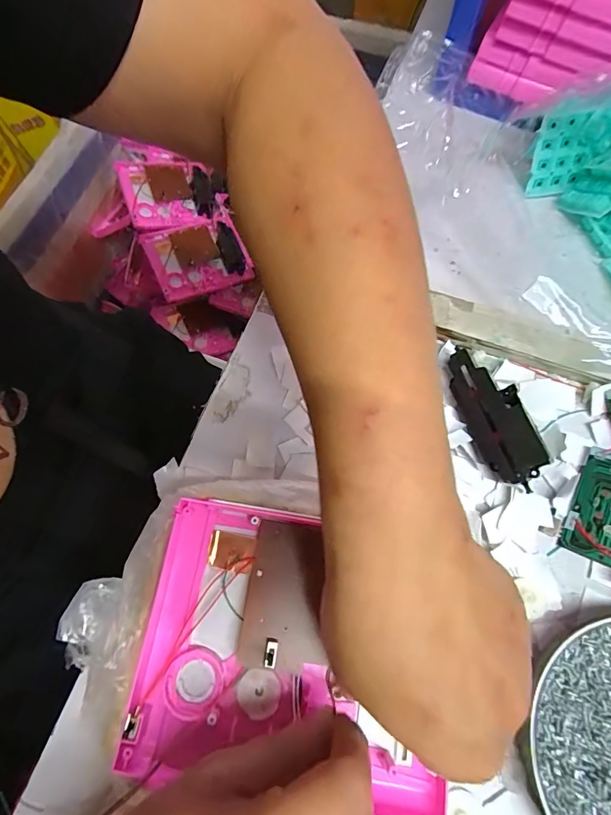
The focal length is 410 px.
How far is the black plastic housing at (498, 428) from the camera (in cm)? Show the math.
Endpoints: (456, 346), (528, 492)
Real size ≈ 11.1 cm
Size in the image = sqrt((528 - 456)^2 + (492 - 346)^2) = 163 px
Distance = focal length * real size / size in the image = 410 * 11.1 / 163 = 27.9 cm
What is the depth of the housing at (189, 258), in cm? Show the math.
Endpoints: (152, 271), (242, 242)
Real size ≈ 17.0 cm
Size in the image = sqrt((242 - 152)^2 + (271 - 242)^2) = 95 px
Distance = focal length * real size / size in the image = 410 * 17.0 / 95 = 73.4 cm
